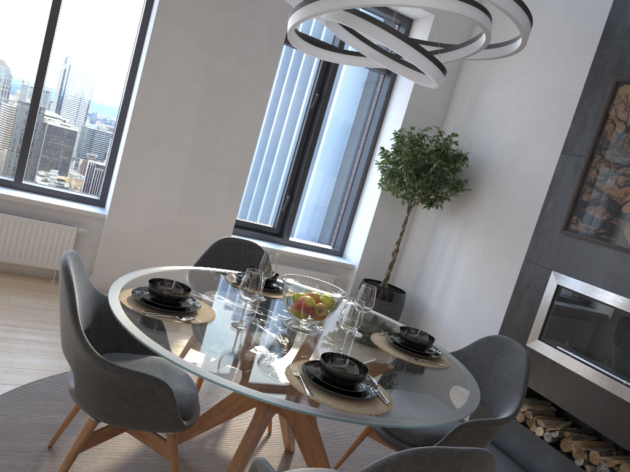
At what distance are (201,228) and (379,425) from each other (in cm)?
322

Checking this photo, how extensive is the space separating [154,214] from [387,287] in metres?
2.09

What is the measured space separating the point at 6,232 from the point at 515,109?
403 cm

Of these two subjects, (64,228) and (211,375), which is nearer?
(211,375)

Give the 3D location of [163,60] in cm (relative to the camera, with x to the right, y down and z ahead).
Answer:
(-114, -132, 409)

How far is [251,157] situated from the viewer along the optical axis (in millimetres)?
4540

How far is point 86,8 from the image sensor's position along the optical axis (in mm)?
4211

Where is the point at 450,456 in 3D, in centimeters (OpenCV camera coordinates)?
(31, 51, 125)

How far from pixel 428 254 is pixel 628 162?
7.05ft

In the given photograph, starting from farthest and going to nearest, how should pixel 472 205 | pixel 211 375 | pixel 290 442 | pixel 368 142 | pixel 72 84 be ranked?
pixel 368 142, pixel 472 205, pixel 72 84, pixel 290 442, pixel 211 375

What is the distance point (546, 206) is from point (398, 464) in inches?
110

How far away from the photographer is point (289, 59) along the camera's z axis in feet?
16.2

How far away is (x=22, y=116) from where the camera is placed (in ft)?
13.8

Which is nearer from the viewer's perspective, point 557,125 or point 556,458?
point 556,458

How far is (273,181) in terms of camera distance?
5162 mm

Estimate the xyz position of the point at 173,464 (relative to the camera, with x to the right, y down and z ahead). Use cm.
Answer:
(-51, 83, 198)

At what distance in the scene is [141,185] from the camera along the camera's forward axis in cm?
423

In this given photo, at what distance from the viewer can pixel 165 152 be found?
4.25 meters

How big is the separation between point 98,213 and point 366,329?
2.63m

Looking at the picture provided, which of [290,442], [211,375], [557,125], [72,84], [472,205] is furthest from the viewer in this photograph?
[472,205]

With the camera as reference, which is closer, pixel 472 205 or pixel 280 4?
pixel 280 4

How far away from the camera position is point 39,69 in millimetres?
4071

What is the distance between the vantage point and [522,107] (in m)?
4.37
